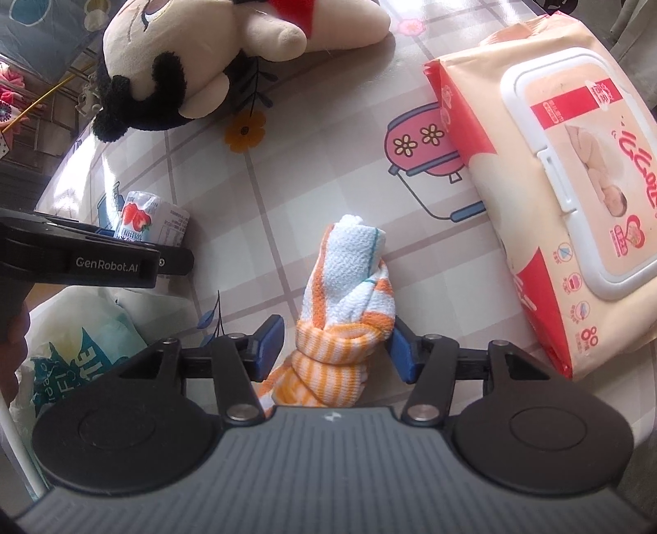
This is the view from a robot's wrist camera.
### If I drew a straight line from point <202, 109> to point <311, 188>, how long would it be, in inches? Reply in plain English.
I'd say 3.3 inches.

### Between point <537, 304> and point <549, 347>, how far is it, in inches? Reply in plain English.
It comes to 1.0 inches.

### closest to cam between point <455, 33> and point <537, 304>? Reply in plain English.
point <537, 304>

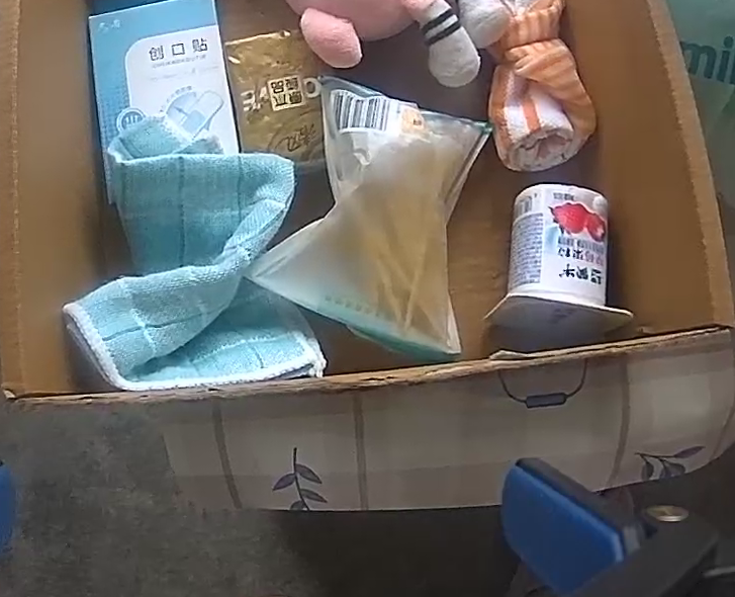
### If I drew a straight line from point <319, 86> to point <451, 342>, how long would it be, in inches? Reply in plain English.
I'd say 5.5 inches.

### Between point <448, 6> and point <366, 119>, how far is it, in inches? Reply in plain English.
It comes to 2.9 inches.

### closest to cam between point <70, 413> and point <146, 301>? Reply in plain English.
point <146, 301>

